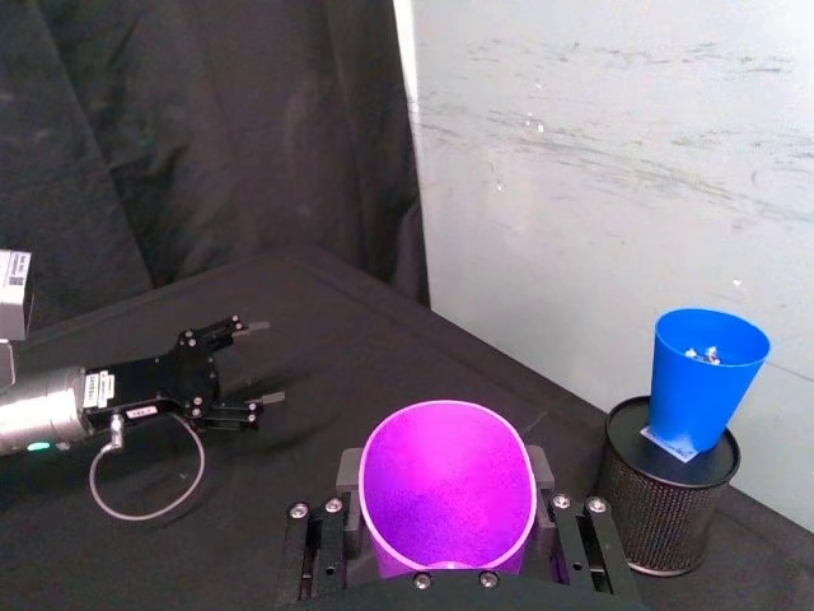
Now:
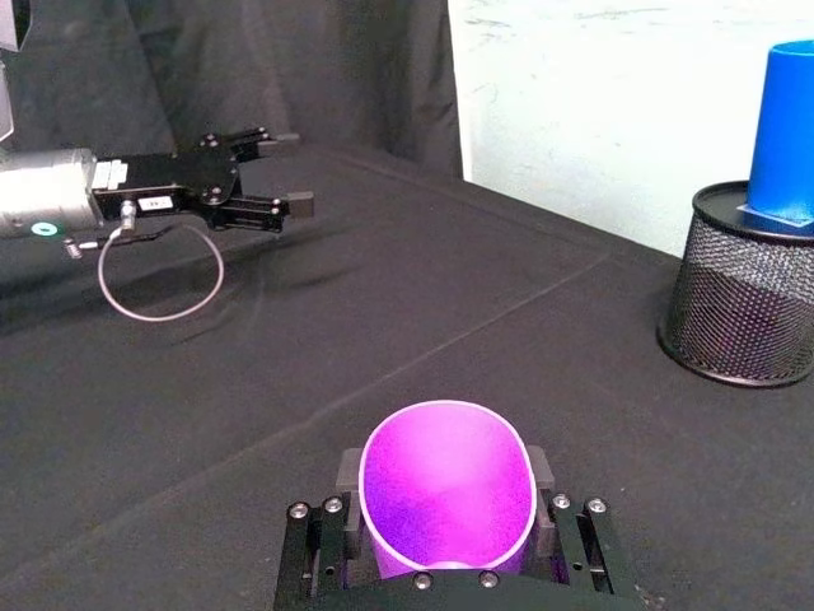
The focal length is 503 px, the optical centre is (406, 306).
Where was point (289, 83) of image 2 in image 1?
[255, 195]
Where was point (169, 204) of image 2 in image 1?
[154, 411]
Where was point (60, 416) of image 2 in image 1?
out of view
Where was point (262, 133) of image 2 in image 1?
[236, 322]
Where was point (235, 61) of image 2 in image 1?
[203, 181]
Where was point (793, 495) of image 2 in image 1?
out of view
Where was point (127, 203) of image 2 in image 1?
[116, 417]
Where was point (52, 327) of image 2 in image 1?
[39, 505]
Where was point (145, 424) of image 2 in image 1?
out of view
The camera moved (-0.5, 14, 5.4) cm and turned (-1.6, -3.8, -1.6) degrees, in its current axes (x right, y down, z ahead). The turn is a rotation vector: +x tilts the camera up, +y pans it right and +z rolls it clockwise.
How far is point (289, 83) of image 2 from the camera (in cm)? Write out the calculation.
In image 1: (255, 195)
Lens distortion: small
Without the rotation = (255, 195) rotated by (1.6, 3.8, 1.6) degrees = (293, 179)
Shift in y = 179 − 83 = 96 px
Pixels from centre = 179 − 306 = -127 px
Depth = (focal length × move down − pixels from centre × move ahead) / shift = (503 × 14 − (-127) × 5.4) / 96 = (7042 − (-685.8)) / 96 = 7727.8 / 96 = 80.5 cm
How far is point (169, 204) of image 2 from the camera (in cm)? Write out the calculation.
In image 1: (154, 411)
Lens distortion: small
Without the rotation = (154, 411) rotated by (1.6, 3.8, 1.6) degrees = (193, 387)
Shift in y = 387 − 204 = 183 px
Pixels from centre = 387 − 306 = 81 px
Depth = (focal length × move down − pixels from centre × move ahead) / shift = (503 × 14 − 81 × 5.4) / 183 = (7042 − 437.4) / 183 = 6604.6 / 183 = 36.1 cm
